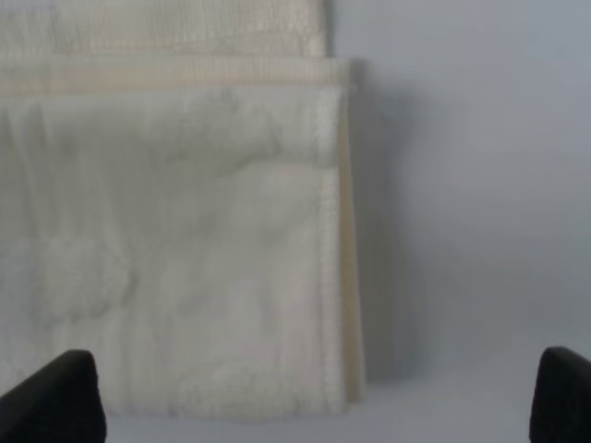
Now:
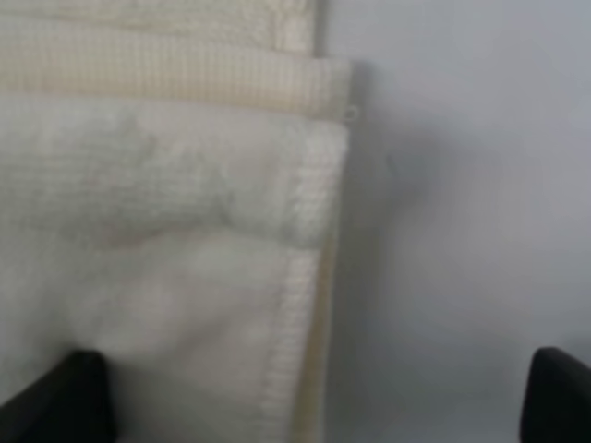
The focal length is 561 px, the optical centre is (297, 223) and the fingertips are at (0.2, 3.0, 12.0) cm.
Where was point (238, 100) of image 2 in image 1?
[282, 82]
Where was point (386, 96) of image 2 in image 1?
[378, 76]
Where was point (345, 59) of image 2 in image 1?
[346, 57]
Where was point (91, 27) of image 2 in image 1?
[201, 57]
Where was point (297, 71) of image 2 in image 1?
[316, 66]
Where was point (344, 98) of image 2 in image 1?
[347, 79]
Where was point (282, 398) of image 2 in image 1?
[330, 273]
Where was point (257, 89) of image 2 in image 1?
[293, 77]
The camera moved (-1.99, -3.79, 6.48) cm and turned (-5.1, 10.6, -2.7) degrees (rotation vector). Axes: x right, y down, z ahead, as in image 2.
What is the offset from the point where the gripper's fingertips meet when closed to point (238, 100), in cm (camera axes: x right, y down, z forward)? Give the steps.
Same point in image 1: (282, 82)
Lens distortion: small
Corrected for the turn = (282, 82) rotated by (5.1, -10.6, 2.7) degrees = (183, 21)
Disparity in y = 21 - 100 = -79 px
Pixels from centre = 21 - 223 = -202 px
Depth = (focal length * move down - pixels from centre * move ahead) / disparity = (561 * (-3.79) - (-202) * 6.48) / (-79) = (-2126.19 - (-1308.96)) / (-79) = -817.23 / (-79) = 10.3 cm
Right of the camera = (x - centre x) * depth / focal length = (238 - 297) * 10.3 / 561 = -1.1 cm
Down from the camera = (y - centre y) * depth / focal length = (100 - 223) * 10.3 / 561 = -2.3 cm
Offset = (right, down, depth) - fingertips = (-1.1, -2.3, 10.3) - (0.2, 3.0, 12.0) = (-1.3, -5.3, -1.7) cm
Between the fingers? no
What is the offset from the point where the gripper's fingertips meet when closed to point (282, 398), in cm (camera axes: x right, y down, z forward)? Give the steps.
Same point in image 1: (330, 273)
Lens distortion: small
Corrected for the turn = (330, 273) rotated by (5.1, -10.6, 2.7) degrees = (225, 222)
Disparity in y = 222 - 398 = -176 px
Pixels from centre = 222 - 223 = -1 px
Depth = (focal length * move down - pixels from centre * move ahead) / disparity = (561 * (-3.79) - (-1) * 6.48) / (-176) = (-2126.19 - (-6.48)) / (-176) = -2119.71 / (-176) = 12.0 cm
Right of the camera = (x - centre x) * depth / focal length = (282 - 297) * 12.0 / 561 = -0.3 cm
Down from the camera = (y - centre y) * depth / focal length = (398 - 223) * 12.0 / 561 = 3.7 cm
Offset = (right, down, depth) - fingertips = (-0.3, 3.7, 12.0) - (0.2, 3.0, 12.0) = (-0.5, 0.7, 0.0) cm
Between the fingers? yes
